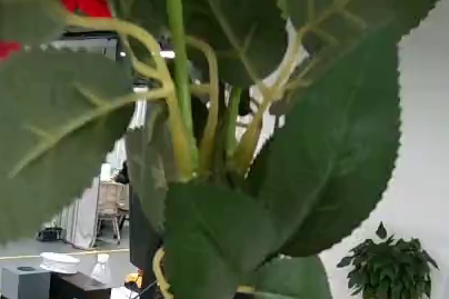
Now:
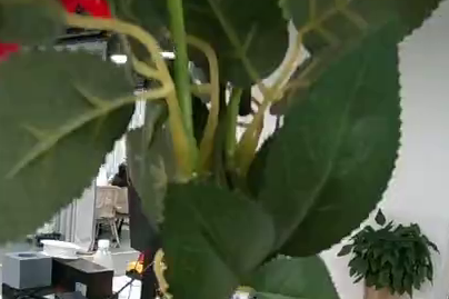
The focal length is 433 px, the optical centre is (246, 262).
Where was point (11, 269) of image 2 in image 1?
[10, 282]
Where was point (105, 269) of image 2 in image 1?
[102, 286]
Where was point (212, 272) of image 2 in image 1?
moved
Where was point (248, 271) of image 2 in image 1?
on the gripper
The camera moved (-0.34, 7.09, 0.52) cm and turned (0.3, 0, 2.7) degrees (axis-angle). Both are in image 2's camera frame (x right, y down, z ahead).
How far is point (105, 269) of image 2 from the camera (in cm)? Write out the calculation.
In image 1: (102, 286)
Lens distortion: small
Without the rotation = (102, 286) rotated by (-0.3, 0, -2.7) degrees = (103, 295)
Shift in y = 295 - 269 = 26 px
Pixels from centre = 295 - 262 = 33 px
Depth = (focal length * move down - pixels from centre * move ahead) / shift = (433 * 7.09 - 33 * 0.52) / 26 = (3069.97 - 17.16) / 26 = 3052.81 / 26 = 117.4 cm
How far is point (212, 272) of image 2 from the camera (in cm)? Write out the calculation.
In image 1: it moved, so can't triangulate
Depth by eye ≈ 9.8 cm
